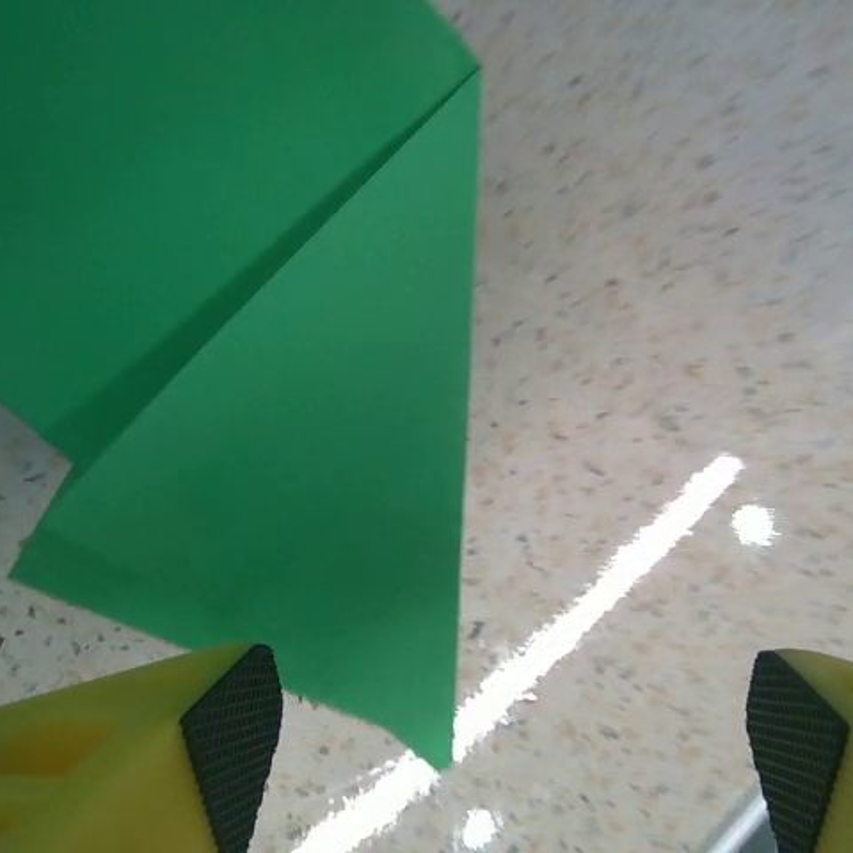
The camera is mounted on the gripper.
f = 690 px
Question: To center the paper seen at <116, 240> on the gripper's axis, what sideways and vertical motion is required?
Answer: left by 2.6in; up by 1.9in

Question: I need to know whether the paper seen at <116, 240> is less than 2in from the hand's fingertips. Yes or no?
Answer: no

